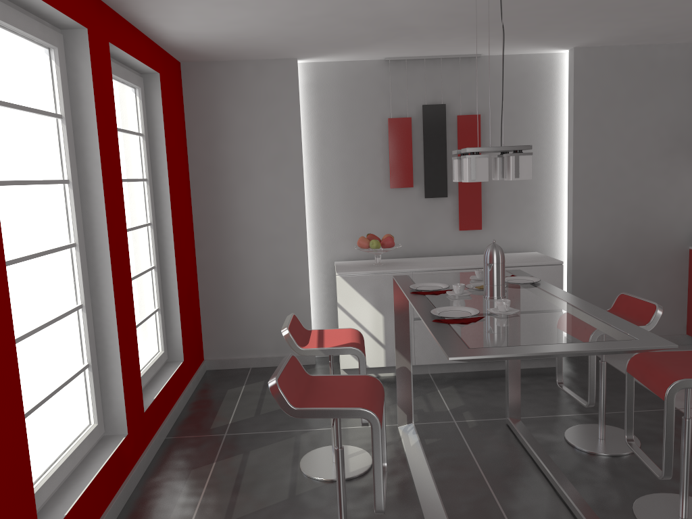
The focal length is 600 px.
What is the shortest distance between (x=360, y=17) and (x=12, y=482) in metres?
3.09

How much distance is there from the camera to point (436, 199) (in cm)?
532

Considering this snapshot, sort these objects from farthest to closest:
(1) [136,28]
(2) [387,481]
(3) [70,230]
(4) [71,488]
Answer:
(1) [136,28]
(2) [387,481]
(3) [70,230]
(4) [71,488]

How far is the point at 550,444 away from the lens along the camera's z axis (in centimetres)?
355

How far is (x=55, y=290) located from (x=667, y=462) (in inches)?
109

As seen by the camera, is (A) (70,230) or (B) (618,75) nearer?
(A) (70,230)

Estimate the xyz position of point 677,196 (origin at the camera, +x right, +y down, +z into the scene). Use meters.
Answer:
(2.87, -0.55, 5.18)

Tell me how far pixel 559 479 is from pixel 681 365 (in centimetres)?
88

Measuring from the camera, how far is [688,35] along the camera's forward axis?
186 inches

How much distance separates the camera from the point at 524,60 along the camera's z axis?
5187 millimetres

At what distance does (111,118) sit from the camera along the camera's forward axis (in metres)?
3.22

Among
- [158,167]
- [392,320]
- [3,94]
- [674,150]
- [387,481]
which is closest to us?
[3,94]

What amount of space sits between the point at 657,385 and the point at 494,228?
2941 mm

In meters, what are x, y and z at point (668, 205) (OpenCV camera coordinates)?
(2.79, -0.47, 5.19)

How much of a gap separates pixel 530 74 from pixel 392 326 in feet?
8.22

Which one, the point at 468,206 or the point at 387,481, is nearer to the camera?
the point at 387,481

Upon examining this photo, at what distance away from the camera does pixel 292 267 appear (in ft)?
16.9

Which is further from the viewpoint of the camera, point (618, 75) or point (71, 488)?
point (618, 75)

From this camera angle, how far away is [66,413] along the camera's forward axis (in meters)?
2.79

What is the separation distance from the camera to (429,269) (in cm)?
472

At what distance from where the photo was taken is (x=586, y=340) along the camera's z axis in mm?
2171

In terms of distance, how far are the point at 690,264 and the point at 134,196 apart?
182 inches

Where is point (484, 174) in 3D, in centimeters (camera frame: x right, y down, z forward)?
(63, -39, 272)
